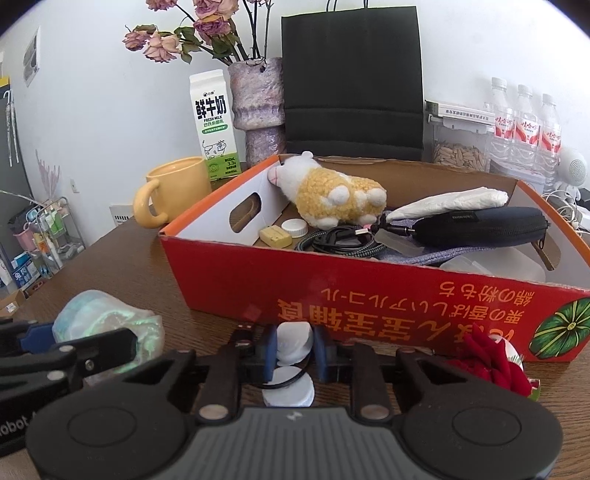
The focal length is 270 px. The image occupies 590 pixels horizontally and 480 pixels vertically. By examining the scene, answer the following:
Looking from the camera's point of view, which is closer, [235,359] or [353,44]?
[235,359]

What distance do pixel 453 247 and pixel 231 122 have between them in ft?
1.52

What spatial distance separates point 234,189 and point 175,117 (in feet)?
2.04

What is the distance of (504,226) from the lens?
0.481 ft

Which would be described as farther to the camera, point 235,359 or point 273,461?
point 235,359

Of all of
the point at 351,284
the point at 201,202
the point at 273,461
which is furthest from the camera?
the point at 201,202

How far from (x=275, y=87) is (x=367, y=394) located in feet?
1.76

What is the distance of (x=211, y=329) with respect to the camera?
7.73 inches

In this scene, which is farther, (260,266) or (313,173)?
(313,173)

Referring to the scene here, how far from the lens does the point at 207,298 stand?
196 mm

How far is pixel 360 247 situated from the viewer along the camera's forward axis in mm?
233

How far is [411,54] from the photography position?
309mm

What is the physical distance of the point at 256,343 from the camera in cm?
10.6

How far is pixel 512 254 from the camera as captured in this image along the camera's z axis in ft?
0.55

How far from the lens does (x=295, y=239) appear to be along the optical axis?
28.9 centimetres

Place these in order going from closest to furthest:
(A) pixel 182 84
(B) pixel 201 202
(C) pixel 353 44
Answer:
(B) pixel 201 202
(C) pixel 353 44
(A) pixel 182 84

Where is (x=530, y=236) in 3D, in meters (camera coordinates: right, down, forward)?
(0.168, -0.022, 0.141)

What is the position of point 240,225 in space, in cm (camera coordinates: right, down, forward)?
(-5.6, -4.2, 27.6)

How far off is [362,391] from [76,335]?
136 mm

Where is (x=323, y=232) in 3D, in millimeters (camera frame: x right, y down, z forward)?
(27, -33, 268)

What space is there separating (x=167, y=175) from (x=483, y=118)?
1.526 feet

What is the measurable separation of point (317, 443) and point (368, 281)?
100mm

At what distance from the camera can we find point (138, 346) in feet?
0.41
